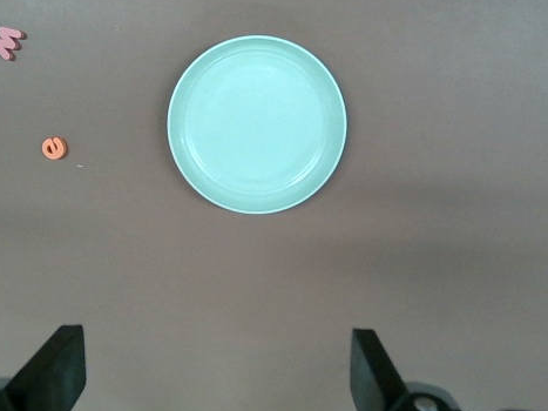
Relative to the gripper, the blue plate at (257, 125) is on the right.
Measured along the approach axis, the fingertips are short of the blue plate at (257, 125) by 37 centimetres.
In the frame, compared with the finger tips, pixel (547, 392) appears lower.
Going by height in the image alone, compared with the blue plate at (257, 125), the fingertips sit lower.
